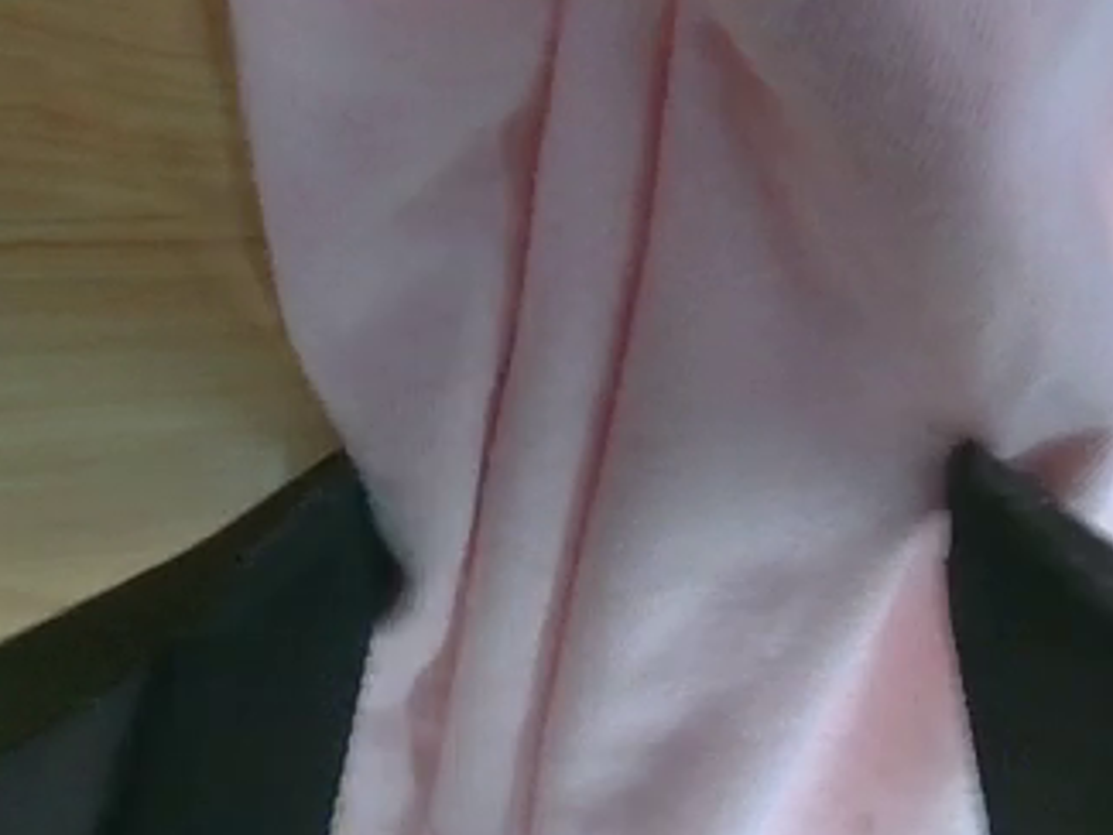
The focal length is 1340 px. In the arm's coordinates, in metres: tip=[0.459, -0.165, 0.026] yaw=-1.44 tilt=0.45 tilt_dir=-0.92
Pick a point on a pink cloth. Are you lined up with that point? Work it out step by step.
Pink cloth: pixel (1094, 32)
Going straight down, the gripper lands at: (660, 484)
Offset right in the picture ≈ 0.035 m
Offset up in the picture ≈ 0.055 m
Picture right, in the arm's axes = (cos(yaw), sin(yaw)) = (cos(-1.44), sin(-1.44)) = (0.130, -0.991)
Picture up, in the arm's axes = (-sin(yaw), cos(yaw)) = (0.991, 0.130)
Move = offset right · picture right + offset up · picture up = 0.035 · (0.130, -0.991) + 0.055 · (0.991, 0.130) = (0.059, -0.028) m
Target = tip + move = (0.459, -0.165) + (0.059, -0.028) = (0.518, -0.193) m
Length of the move = √(0.059² + (-0.028)²) = 0.065 m
Lined up (within 0.02 m)? 0.065 ≥ 0.02, so no
